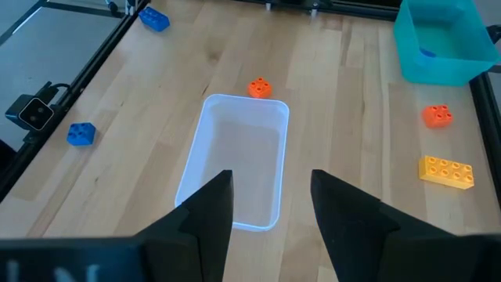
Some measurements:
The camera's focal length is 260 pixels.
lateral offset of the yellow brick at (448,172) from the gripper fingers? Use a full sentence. The left-right offset of the yellow brick at (448,172) with respect to the end effector is 27.7 cm right.
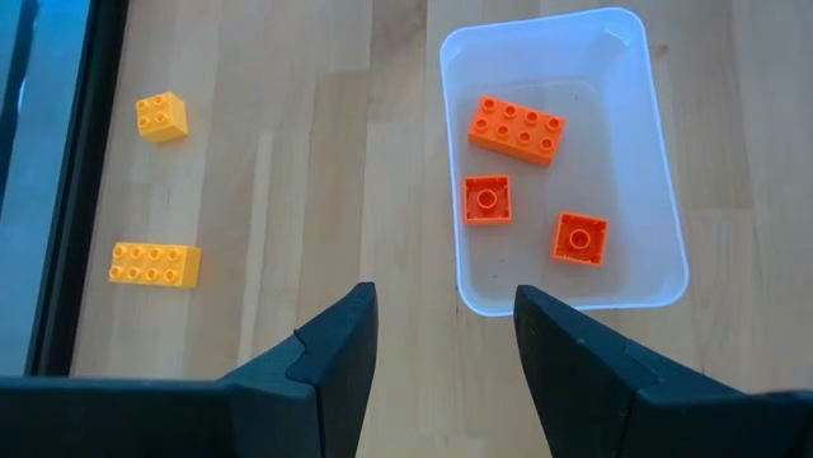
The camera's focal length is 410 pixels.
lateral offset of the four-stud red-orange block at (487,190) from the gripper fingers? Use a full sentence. The left-right offset of the four-stud red-orange block at (487,190) with respect to the end effector is 4.5 cm right.
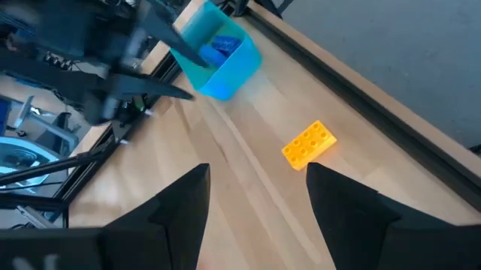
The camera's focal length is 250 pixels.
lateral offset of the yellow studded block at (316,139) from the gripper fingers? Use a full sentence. The left-right offset of the yellow studded block at (316,139) with respect to the end effector is 8.6 cm right.
